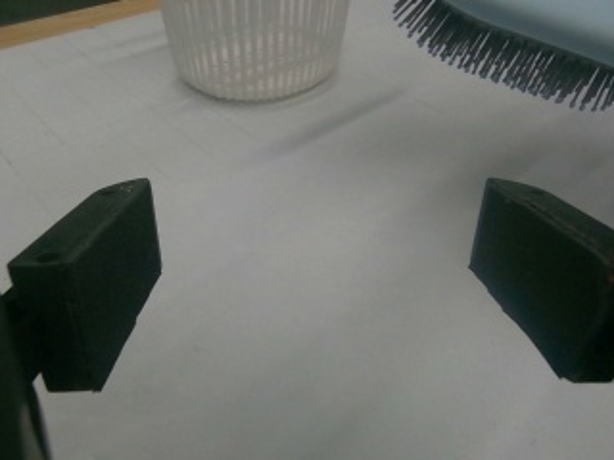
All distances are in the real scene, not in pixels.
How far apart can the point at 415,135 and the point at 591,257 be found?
8.45 inches

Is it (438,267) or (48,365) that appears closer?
(48,365)

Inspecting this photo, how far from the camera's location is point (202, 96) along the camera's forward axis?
0.291 meters

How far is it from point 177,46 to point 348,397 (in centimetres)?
24.1

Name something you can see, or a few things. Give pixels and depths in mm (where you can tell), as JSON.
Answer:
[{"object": "basket", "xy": [250, 45], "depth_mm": 254}, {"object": "bristles", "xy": [511, 62]}]

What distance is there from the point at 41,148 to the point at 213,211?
11.9cm

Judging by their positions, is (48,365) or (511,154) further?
(511,154)

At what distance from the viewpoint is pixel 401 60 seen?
0.352m

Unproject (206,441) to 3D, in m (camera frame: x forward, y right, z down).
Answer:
(0.140, -0.034, 0.072)

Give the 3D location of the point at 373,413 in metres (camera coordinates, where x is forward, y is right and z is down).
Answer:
(0.151, 0.024, 0.066)

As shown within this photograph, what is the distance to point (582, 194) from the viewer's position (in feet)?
0.804

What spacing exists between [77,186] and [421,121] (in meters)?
0.219

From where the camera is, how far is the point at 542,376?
16.6cm

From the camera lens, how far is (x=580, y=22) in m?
0.158

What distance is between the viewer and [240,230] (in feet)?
0.679

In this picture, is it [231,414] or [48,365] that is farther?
[231,414]

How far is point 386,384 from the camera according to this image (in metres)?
0.159

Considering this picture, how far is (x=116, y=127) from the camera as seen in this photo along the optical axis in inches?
10.26
